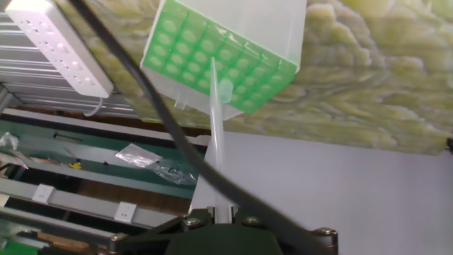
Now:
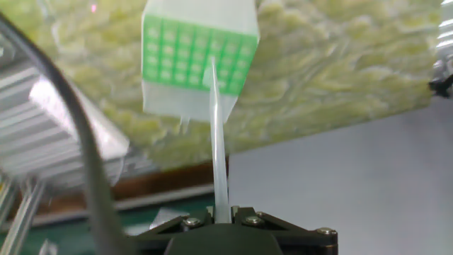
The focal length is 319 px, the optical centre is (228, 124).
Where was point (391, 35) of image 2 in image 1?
[437, 85]
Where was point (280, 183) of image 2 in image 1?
[257, 169]
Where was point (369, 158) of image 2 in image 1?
[352, 175]
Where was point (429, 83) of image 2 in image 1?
[448, 139]
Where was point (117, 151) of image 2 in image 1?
[98, 92]
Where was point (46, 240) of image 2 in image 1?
[7, 133]
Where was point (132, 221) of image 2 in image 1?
[100, 144]
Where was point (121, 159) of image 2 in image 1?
[100, 99]
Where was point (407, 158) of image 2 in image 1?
[388, 189]
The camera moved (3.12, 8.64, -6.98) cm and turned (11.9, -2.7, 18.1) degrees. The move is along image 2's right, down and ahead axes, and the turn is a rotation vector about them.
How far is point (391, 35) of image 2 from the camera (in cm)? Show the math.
Match in image 1: (437, 85)
Lens distortion: small
Corrected for the turn = (437, 85) rotated by (-11.9, 2.7, -18.1) degrees = (441, 84)
Shift in x = 441 - 391 = 50 px
Pixels from centre = 441 - 228 = 213 px
Depth = (focal length × move right - pixels from centre × move ahead) / shift = (319 × 3.12 - 213 × (-6.98)) / 50 = (995.28 - (-1486.74)) / 50 = 2482.02 / 50 = 49.6 cm
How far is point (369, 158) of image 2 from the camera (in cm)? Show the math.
Match in image 1: (352, 175)
Lens distortion: small
Corrected for the turn = (352, 175) rotated by (-11.9, 2.7, -18.1) degrees = (397, 200)
Shift in y = 200 - 158 = 42 px
Pixels from centre = 200 - 124 = 76 px
Depth = (focal length × move down - pixels from centre × move ahead) / shift = (319 × 8.64 - 76 × (-6.98)) / 42 = (2756.16 - (-530.48)) / 42 = 3286.64 / 42 = 78.3 cm
